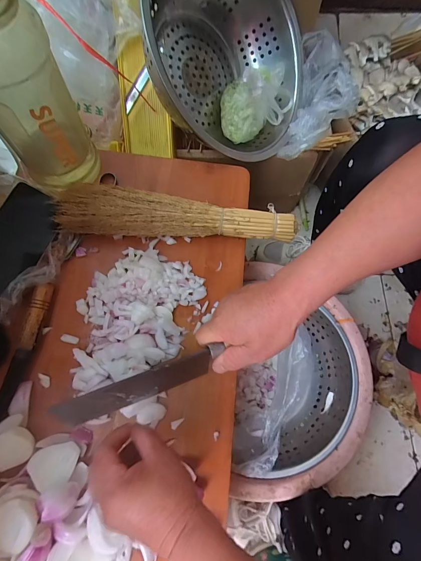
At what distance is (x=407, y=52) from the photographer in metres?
0.67

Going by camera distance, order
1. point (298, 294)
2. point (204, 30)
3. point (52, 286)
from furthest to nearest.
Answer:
point (204, 30), point (52, 286), point (298, 294)

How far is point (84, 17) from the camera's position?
1.594ft

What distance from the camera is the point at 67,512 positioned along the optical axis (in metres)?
0.33

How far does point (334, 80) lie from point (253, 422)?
668 mm

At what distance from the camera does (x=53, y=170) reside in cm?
40.9

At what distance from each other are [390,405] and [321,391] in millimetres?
198

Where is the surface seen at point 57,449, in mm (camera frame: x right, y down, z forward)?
(-185, 205, 354)

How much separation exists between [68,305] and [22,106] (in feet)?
0.82

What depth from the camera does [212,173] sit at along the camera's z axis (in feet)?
1.67

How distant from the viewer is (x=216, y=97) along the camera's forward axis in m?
0.60

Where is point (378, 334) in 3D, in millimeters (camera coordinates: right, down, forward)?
(398, 128, 694)

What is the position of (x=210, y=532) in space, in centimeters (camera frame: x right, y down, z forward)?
(0.0, 21.0, 24.4)

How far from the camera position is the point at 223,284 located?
0.45m

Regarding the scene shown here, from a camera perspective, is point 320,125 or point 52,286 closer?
point 52,286

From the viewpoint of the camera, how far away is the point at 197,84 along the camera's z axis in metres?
0.57

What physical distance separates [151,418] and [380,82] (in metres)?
0.76

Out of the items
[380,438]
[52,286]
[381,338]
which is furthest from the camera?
[381,338]

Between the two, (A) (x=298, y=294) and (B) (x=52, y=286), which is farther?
(B) (x=52, y=286)

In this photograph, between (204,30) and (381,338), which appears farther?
(381,338)

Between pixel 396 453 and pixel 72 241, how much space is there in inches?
29.44

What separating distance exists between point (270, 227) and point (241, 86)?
32.4 centimetres

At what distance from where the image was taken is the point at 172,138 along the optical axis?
0.57 m
